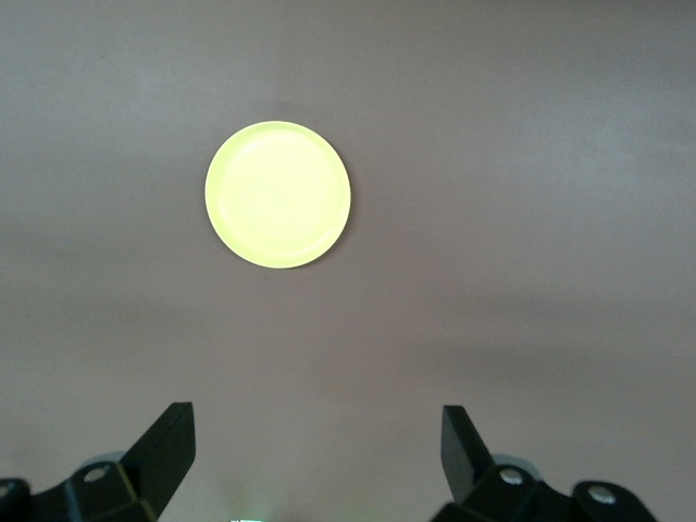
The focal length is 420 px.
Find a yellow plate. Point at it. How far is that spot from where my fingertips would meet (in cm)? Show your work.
Where the fingertips would meet: pixel (323, 415), depth ≈ 16.4 cm
Yellow plate: pixel (276, 184), depth ≈ 54.1 cm
Ahead = object depth − fingertip depth = 54.1 − 16.4 = 37.7 cm
Right of the fingertips ≈ -8.4 cm
Down from the fingertips ≈ -16.1 cm
Total distance = √(ahead² + right² + down²) = √(37.7² + (-8.4)² + (-16.1)²) = 41.8 cm
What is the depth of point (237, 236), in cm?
55.3
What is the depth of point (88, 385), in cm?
60.6
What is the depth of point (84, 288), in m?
0.58
